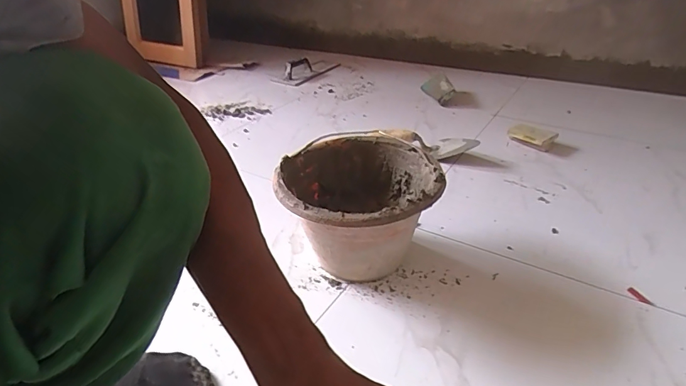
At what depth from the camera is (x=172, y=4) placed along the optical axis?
2112 millimetres

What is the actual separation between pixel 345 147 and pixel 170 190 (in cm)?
54.1

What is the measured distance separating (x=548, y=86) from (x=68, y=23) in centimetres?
155.9

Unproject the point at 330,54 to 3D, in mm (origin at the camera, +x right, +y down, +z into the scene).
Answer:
(-54, -601, 1880)

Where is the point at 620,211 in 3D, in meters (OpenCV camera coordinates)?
(0.559, 0.037, 0.846)

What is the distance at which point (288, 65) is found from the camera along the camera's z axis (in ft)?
5.23

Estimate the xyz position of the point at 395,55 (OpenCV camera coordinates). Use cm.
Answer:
(21.5, -55.9, 175.3)

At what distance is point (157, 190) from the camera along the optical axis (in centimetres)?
23.9

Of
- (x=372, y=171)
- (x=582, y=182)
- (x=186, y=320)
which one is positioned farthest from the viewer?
(x=582, y=182)

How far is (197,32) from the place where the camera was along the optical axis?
1748 millimetres

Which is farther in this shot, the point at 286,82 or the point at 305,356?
the point at 286,82

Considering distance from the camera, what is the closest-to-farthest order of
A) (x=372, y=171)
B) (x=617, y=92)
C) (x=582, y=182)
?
1. (x=372, y=171)
2. (x=582, y=182)
3. (x=617, y=92)

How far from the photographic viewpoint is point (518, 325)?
60.4cm

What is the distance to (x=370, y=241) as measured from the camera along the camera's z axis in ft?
2.04

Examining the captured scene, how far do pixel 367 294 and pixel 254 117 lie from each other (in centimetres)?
83.4

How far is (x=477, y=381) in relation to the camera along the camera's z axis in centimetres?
53.0

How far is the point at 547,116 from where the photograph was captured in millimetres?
1252

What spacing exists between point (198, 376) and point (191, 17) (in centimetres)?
156.3

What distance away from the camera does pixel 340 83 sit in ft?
5.05

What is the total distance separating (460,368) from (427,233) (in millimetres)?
299

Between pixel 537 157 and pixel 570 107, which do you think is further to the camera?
pixel 570 107

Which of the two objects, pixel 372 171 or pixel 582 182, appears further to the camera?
pixel 582 182

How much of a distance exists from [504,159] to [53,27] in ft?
3.25
